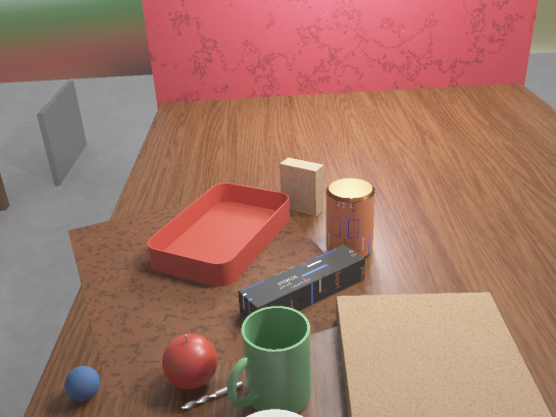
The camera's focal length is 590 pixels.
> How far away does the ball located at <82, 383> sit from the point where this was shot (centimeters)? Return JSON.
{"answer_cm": 67.0}
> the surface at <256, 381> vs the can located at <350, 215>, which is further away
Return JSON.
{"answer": "can located at <350, 215>"}
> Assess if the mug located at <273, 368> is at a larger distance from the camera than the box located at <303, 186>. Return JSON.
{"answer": false}
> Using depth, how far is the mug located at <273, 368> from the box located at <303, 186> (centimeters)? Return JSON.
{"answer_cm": 46.1}
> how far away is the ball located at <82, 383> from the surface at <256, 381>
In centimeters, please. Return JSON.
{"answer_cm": 20.2}
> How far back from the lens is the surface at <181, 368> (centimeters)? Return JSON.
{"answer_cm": 66.8}
